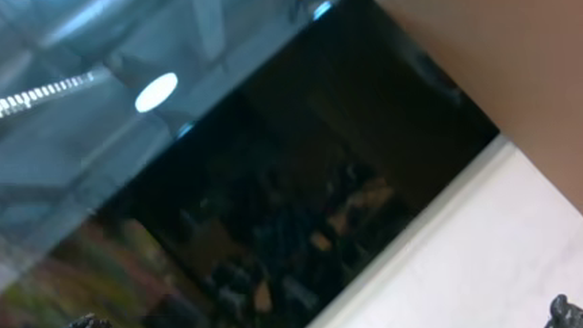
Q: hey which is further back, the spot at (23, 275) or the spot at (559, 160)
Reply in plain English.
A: Comparing the spot at (23, 275) with the spot at (559, 160), the object at greater depth is the spot at (23, 275).
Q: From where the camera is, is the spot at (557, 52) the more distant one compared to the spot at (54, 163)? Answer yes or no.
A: No
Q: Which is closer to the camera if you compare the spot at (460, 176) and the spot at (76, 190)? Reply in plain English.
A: In the comparison between the spot at (460, 176) and the spot at (76, 190), the closer to the camera is the spot at (460, 176).
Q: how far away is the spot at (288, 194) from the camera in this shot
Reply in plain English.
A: From the lens, the spot at (288, 194) is about 2.8 m away.
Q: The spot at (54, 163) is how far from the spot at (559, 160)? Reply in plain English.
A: The vector from the spot at (559, 160) to the spot at (54, 163) has a length of 2.7 m.
